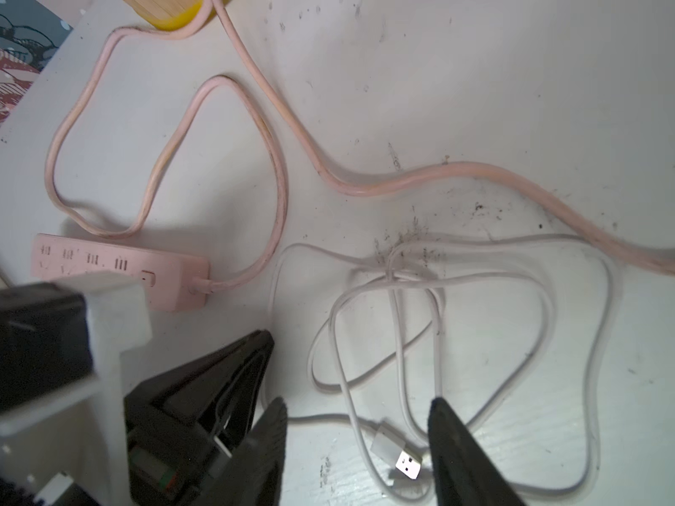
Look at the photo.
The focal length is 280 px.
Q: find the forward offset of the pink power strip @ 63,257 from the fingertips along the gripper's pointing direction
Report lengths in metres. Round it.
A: Around 0.18 metres
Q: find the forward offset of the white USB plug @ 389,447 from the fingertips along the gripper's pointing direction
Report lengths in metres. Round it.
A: Around 0.05 metres
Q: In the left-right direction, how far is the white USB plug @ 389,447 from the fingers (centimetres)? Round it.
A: Right 2 centimetres
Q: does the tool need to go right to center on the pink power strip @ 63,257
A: No
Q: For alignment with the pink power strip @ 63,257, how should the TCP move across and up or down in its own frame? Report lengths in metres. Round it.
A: Left 0.29 metres, then down 0.04 metres
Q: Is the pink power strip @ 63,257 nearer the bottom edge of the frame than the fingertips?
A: No
